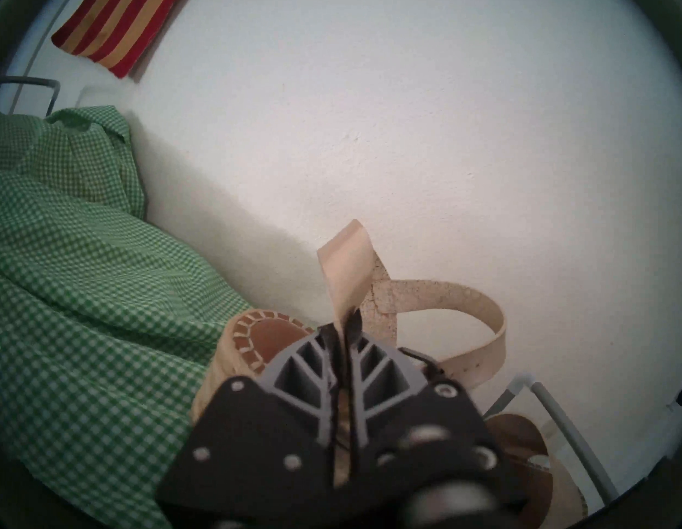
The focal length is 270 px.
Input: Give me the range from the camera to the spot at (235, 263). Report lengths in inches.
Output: 13.8 in
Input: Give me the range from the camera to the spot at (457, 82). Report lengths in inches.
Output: 10.8 in
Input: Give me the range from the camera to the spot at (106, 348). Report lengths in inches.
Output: 5.2 in
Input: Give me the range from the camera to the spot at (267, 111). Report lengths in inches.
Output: 12.3 in
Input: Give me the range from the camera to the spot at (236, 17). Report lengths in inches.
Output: 11.6 in
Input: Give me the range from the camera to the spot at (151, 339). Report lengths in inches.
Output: 6.4 in
